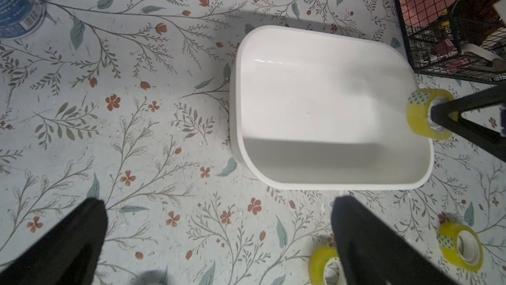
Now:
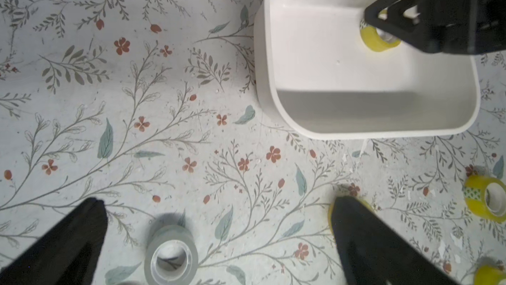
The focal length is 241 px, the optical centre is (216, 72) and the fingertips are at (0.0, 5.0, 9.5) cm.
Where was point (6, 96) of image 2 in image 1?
out of view
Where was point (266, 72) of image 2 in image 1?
[235, 125]
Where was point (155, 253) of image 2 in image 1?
out of view
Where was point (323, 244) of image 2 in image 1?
out of view
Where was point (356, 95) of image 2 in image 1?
[324, 146]
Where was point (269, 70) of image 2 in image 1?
[237, 123]
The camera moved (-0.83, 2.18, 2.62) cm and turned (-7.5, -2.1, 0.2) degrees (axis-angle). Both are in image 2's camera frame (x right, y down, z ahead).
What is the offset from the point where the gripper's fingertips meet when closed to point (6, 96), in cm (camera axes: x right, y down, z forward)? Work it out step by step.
Match in image 1: out of view, so can't triangulate
Depth by eye ≈ 22.5 cm
Right of the camera = (x − centre x) × depth ÷ focal length = (6 − 216) × 22.5 ÷ 241 = -19.6 cm
Down from the camera = (y − centre y) × depth ÷ focal length = (96 − 72) × 22.5 ÷ 241 = 2.2 cm
From the fingertips = (right, down, depth) − fingertips = (-19.6, 2.2, 22.5) − (0.0, 5.0, 9.5) = (-19.6, -2.8, 13.0) cm
Between the fingers? no
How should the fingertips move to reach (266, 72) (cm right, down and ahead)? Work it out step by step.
Match in image 1: (235, 125)
Lens distortion: small, but non-square pixels can throw off triangulation
Depth by eye ≈ 22.2 cm
Right of the camera = (x − centre x) × depth ÷ focal length = (266 − 216) × 22.2 ÷ 241 = 4.6 cm
Down from the camera = (y − centre y) × depth ÷ focal length = (72 − 72) × 22.2 ÷ 241 = 0.0 cm
From the fingertips = (right, down, depth) − fingertips = (4.6, 0.0, 22.2) − (0.0, 5.0, 9.5) = (4.6, -5.0, 12.7) cm
Between the fingers? no
